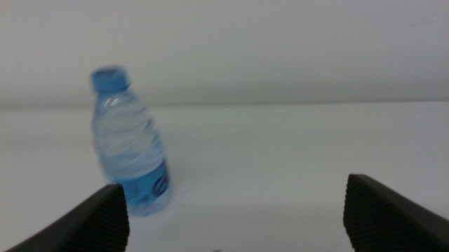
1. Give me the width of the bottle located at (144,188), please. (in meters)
0.061 m or so.
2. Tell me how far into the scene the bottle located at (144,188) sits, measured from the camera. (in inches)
12.8 in from the camera.
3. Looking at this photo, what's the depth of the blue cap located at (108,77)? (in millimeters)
299 mm, roughly.
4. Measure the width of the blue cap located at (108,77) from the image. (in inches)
Somewhere near 1.3 in.
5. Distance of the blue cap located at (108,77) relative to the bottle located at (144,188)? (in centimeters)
About 11.6 cm apart.
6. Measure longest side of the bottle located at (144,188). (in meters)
Looks like 0.161 m.
